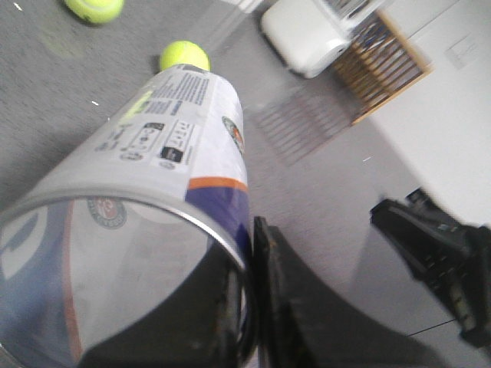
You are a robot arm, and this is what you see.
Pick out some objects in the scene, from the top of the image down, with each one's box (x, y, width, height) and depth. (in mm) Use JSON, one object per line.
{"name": "white plastic container", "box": [261, 0, 123, 78], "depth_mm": 900}
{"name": "yellow-green tennis ball", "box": [160, 41, 50, 30], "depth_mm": 484}
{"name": "white plastic container", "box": [0, 64, 255, 304], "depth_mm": 160}

